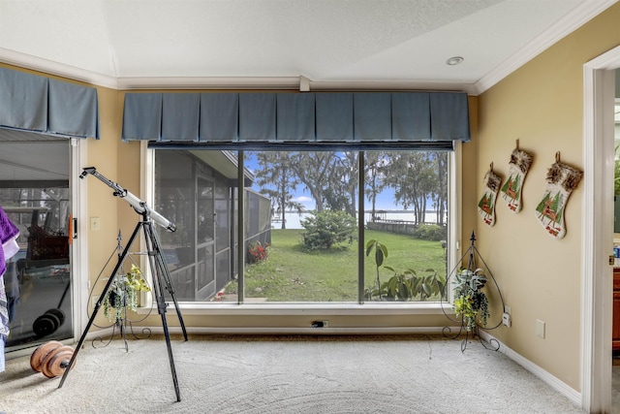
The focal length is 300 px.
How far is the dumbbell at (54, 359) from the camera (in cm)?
217.6
